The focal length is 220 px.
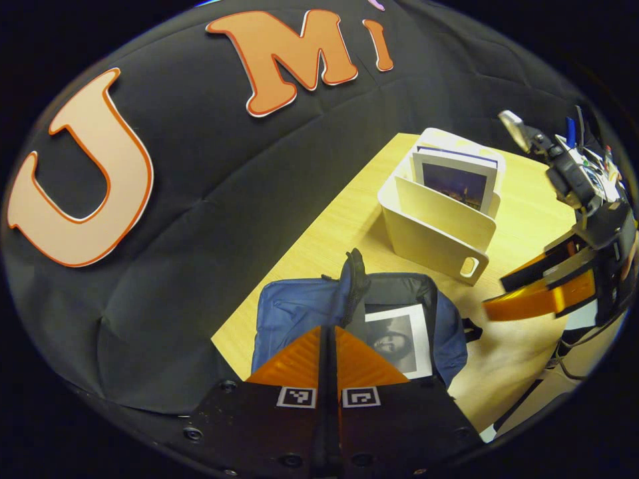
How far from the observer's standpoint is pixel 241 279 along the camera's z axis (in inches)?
19.85

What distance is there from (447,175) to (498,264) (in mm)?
271

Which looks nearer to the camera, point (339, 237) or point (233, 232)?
point (233, 232)

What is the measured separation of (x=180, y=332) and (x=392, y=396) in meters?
0.520

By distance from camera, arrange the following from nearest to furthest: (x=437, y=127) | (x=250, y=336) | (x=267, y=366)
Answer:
(x=267, y=366)
(x=250, y=336)
(x=437, y=127)

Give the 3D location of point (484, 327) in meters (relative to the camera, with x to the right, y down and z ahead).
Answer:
(0.339, 0.203, 0.301)

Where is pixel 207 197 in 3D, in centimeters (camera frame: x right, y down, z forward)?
(-19.2, -8.2, 32.4)

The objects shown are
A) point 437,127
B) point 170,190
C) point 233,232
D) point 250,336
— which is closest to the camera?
point 170,190

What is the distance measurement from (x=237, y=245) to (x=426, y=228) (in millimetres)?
384

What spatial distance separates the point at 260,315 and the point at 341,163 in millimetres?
520

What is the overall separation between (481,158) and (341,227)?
1.390 feet

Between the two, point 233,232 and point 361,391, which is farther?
point 233,232

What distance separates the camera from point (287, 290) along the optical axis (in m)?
0.416

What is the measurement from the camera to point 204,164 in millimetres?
284

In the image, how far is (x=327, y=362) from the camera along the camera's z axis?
0.092 m

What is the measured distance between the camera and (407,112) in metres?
0.790

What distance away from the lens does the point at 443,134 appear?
1.493 feet

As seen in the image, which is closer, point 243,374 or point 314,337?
point 314,337

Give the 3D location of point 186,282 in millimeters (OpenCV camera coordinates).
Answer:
(-270, 97, 361)

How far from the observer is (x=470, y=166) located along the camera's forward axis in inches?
10.85

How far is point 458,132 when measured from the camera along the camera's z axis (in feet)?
3.022

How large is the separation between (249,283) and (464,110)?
4.572 feet

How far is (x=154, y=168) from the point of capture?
21.8cm
